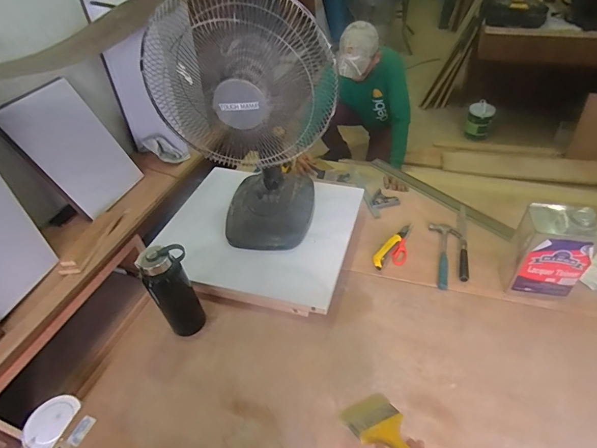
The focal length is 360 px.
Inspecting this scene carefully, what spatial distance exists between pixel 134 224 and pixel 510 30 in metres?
2.143

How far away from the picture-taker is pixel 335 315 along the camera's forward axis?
906 mm

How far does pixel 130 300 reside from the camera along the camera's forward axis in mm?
1712

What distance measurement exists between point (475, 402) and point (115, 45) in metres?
1.508

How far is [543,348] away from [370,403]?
0.462 m

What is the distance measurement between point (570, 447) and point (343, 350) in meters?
0.485

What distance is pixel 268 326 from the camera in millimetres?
886

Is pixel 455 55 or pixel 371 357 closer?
pixel 371 357

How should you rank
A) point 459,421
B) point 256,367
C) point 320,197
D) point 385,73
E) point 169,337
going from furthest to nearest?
1. point 385,73
2. point 320,197
3. point 169,337
4. point 256,367
5. point 459,421

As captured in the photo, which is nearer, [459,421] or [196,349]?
[459,421]

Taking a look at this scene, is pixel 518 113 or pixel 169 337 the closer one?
pixel 169 337

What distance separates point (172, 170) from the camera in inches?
69.69

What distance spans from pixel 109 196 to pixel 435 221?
1.387m

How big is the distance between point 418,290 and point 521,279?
256mm

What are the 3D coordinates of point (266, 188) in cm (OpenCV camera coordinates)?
(-8.9, -10.4, 106.6)

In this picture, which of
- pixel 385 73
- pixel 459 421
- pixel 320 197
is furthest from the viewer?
pixel 385 73

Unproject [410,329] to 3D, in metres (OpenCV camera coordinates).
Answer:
(0.280, 0.260, 0.876)

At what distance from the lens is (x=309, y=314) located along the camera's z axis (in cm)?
92.7

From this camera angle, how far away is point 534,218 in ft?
2.622

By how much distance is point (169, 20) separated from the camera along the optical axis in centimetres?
68.2

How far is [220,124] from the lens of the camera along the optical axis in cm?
91.7

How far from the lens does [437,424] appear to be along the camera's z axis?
717mm

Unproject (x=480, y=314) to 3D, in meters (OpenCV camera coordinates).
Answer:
(0.463, 0.230, 0.887)
